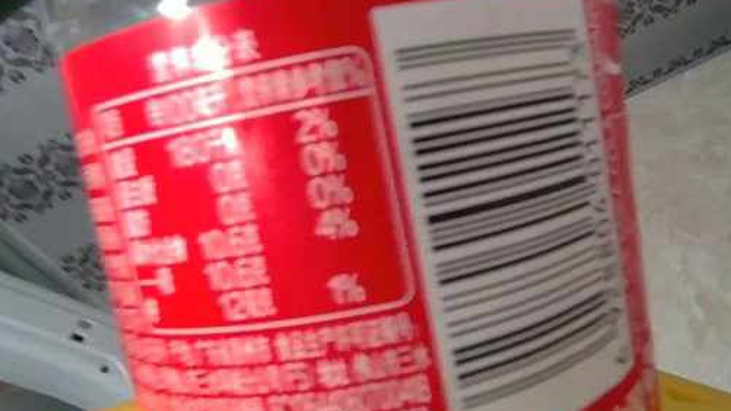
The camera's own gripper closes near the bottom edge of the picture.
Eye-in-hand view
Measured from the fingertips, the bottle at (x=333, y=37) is 6.4 centimeters away.
